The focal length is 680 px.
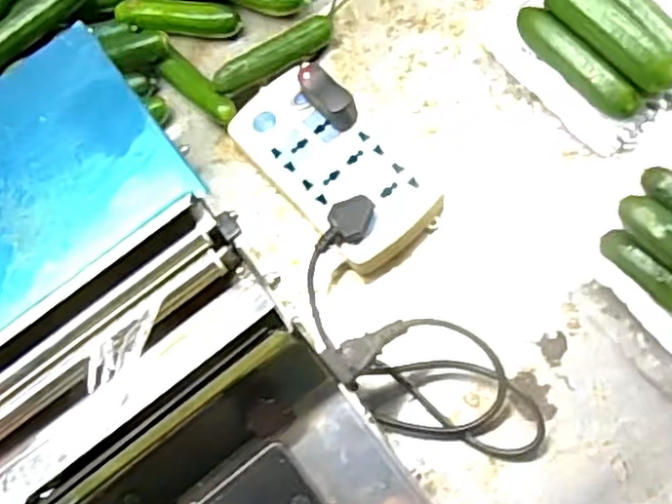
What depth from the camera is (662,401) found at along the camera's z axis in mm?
493

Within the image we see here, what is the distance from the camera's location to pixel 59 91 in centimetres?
44.8

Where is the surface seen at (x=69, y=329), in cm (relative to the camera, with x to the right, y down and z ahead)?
(-15.2, 4.3, 39.7)

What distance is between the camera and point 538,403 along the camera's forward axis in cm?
50.1

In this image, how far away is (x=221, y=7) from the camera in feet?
2.079

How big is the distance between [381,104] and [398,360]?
0.735 feet

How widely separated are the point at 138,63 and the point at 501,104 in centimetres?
32.9

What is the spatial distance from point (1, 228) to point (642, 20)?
0.493m

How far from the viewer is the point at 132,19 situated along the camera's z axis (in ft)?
2.117

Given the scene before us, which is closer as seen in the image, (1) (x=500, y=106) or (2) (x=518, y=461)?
(2) (x=518, y=461)

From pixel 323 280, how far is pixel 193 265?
0.183 meters

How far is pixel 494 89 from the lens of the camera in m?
0.589

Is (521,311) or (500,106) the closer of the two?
(521,311)

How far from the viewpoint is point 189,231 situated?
0.398 metres

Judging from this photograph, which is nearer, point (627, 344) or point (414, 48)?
point (627, 344)

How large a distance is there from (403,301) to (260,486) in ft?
0.662

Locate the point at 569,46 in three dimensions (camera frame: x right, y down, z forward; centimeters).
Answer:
(18.8, -16.6, 53.9)

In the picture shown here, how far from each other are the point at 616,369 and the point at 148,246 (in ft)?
1.124

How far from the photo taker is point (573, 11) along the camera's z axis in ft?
1.723

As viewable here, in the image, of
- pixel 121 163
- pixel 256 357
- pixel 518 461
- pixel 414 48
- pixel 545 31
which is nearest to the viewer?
pixel 256 357

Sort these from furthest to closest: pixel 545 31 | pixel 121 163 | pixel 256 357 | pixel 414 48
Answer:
pixel 414 48 → pixel 545 31 → pixel 121 163 → pixel 256 357

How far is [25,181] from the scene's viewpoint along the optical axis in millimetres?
429

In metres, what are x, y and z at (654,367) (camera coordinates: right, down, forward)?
(0.231, 0.083, 0.501)
